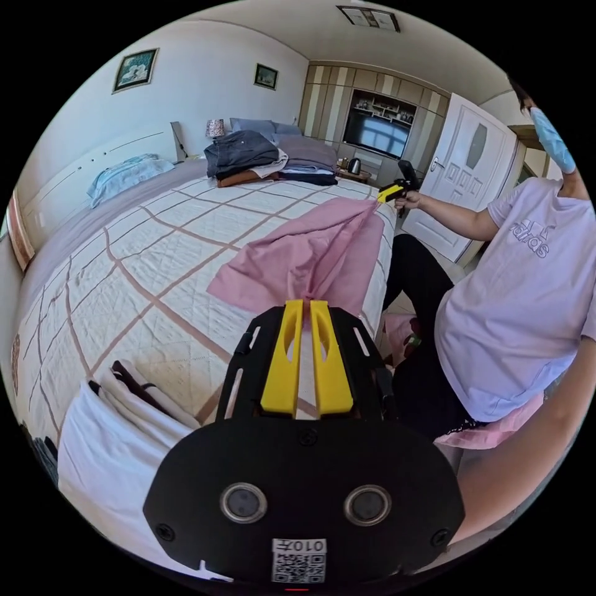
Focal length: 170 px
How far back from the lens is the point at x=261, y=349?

0.085 m.

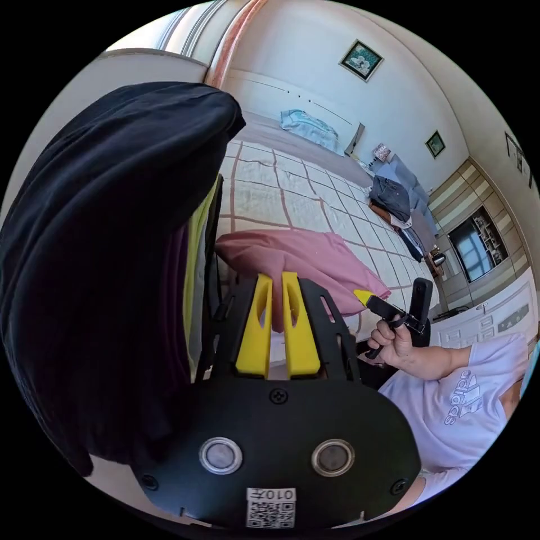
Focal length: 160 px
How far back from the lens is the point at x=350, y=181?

1.051 m.

